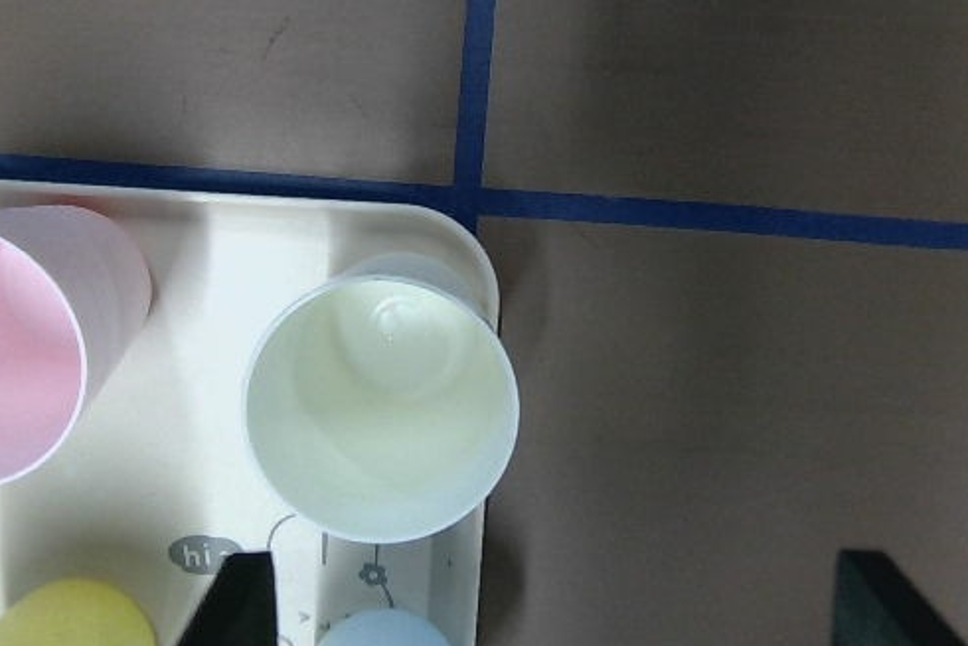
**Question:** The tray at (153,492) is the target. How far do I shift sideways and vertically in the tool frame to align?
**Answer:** left 14.1 centimetres, down 5.8 centimetres

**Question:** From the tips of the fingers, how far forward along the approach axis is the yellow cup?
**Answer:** around 14.0 centimetres

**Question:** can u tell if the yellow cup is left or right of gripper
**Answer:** left

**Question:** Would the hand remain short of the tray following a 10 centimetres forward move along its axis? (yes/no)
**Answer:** yes

